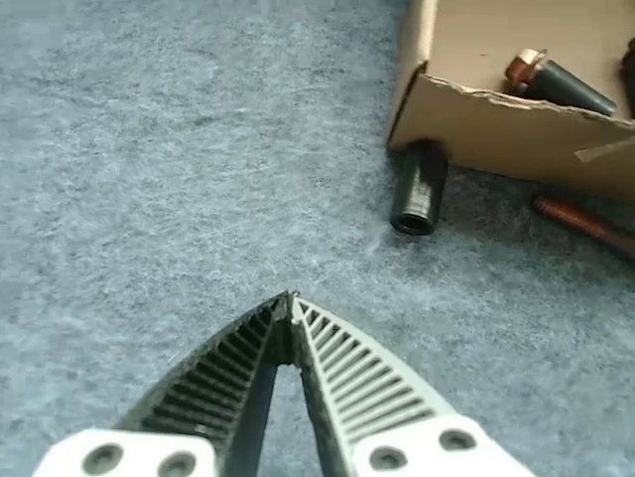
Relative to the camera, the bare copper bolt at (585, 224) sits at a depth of 0.18 m.
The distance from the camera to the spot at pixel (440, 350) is 0.16 m.
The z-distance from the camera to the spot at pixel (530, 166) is 0.18 m.
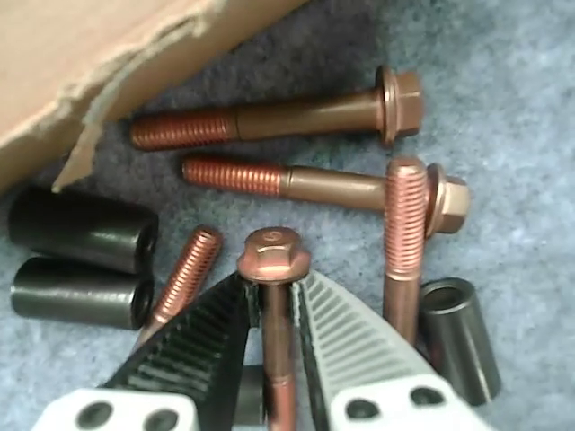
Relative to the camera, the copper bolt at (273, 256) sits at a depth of 0.11 m.
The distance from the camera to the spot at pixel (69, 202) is 0.11 m.
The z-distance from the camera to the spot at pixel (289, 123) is 0.10 m.
